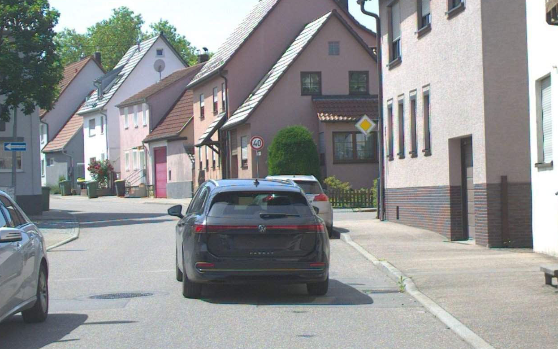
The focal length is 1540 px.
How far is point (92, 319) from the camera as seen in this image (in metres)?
16.7

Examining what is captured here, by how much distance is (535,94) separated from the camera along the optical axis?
95.4 feet

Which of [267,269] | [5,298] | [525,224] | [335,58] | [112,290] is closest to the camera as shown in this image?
[5,298]

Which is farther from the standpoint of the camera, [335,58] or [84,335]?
[335,58]

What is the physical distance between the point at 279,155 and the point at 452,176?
103 feet

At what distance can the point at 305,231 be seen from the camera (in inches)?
699

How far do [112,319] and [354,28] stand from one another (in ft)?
166

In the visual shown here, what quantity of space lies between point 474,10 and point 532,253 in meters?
7.41

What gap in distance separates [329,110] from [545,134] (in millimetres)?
36852

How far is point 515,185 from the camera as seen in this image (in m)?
29.0

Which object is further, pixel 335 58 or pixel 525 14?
pixel 335 58

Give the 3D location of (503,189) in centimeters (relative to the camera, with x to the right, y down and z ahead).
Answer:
(424, 28, 2904)

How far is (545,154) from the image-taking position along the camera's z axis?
2905 centimetres

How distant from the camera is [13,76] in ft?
166

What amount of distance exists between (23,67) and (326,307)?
33.7 m

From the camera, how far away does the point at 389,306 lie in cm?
1774

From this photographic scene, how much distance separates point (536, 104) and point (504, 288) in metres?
10.6

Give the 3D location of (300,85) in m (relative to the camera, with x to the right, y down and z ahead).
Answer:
(0.91, -3.75, 65.62)

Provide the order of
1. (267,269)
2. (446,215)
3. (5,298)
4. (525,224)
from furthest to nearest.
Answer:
1. (446,215)
2. (525,224)
3. (267,269)
4. (5,298)

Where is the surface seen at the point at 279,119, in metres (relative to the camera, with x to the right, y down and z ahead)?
(0.04, -2.30, 65.21)

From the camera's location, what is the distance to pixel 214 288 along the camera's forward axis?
18392mm

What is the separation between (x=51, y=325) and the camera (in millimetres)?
16195

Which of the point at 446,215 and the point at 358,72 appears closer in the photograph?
the point at 446,215
